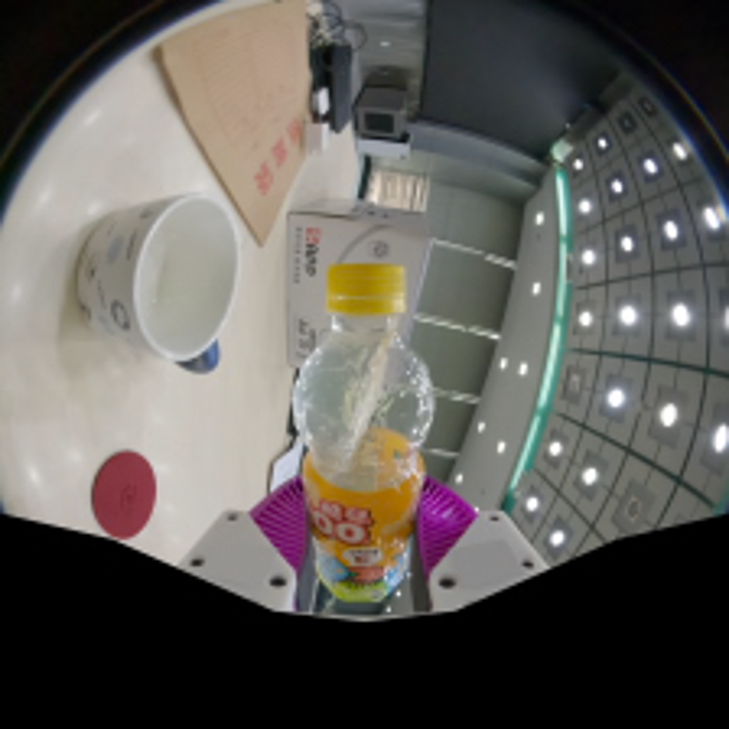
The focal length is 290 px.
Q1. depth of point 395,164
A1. 12.8 ft

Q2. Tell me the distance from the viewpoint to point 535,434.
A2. 10.1 ft

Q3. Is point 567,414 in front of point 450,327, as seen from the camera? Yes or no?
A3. yes

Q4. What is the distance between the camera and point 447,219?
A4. 14.7 ft

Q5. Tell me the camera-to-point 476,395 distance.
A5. 17.8 ft

